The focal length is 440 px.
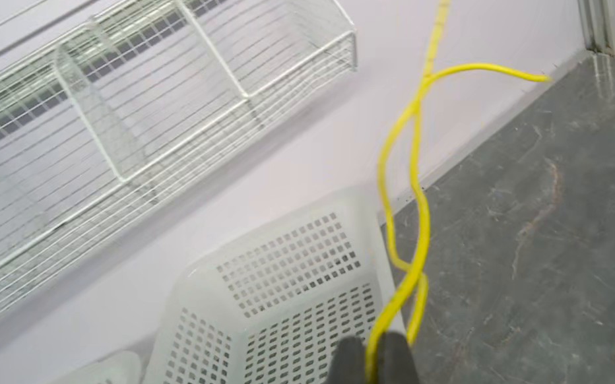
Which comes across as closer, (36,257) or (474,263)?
(36,257)

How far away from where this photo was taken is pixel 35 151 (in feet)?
1.593

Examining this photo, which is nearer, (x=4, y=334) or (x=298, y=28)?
(x=298, y=28)

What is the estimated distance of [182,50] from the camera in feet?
1.607

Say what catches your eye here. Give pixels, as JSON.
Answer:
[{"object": "yellow cable", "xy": [412, 144]}]

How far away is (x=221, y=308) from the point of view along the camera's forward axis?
60.8cm

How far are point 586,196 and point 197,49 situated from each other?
47.4 centimetres

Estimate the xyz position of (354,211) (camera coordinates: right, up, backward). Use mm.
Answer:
(60, -18, -545)

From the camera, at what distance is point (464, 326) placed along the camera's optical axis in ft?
1.559

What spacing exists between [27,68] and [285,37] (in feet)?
0.826

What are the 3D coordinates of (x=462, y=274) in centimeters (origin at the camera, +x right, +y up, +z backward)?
(18.0, -8.6, -51.4)

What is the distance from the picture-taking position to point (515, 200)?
54.1cm

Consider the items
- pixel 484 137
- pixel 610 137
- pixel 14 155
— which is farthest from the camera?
pixel 484 137

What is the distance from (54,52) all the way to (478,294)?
0.478 m

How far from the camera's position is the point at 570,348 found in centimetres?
40.7

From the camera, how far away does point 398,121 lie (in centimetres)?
62.4

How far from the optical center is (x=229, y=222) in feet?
1.984

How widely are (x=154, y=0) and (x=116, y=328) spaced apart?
38.0 cm
